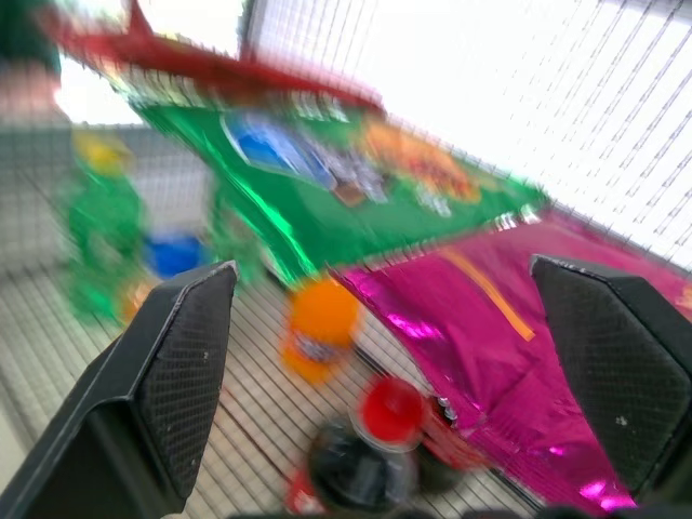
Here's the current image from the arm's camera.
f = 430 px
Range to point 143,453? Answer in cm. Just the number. 6.3
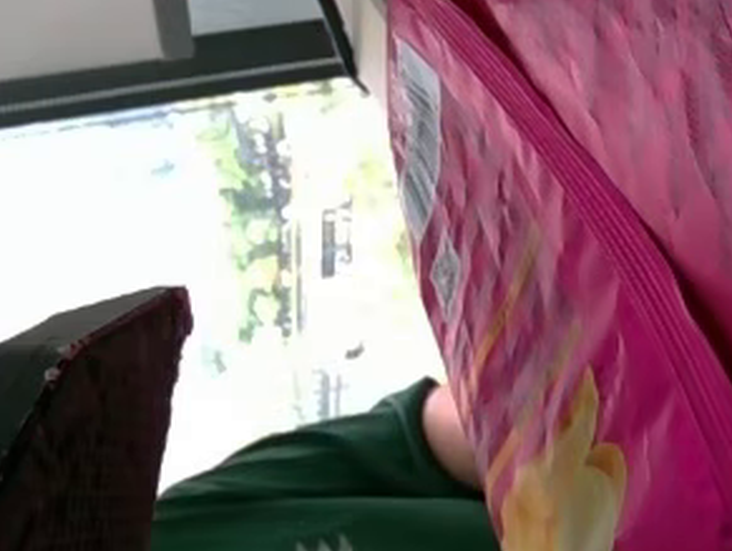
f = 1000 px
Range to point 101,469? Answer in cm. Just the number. 8.2
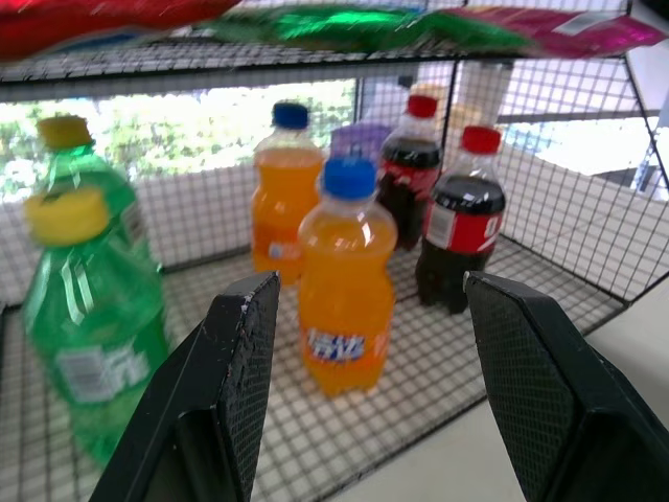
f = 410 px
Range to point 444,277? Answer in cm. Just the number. 34.5
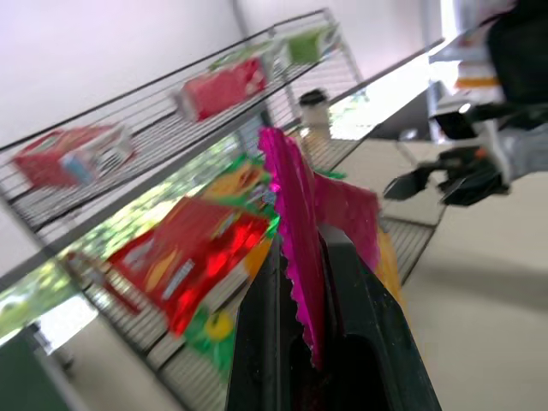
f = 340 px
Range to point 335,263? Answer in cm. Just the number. 7.3
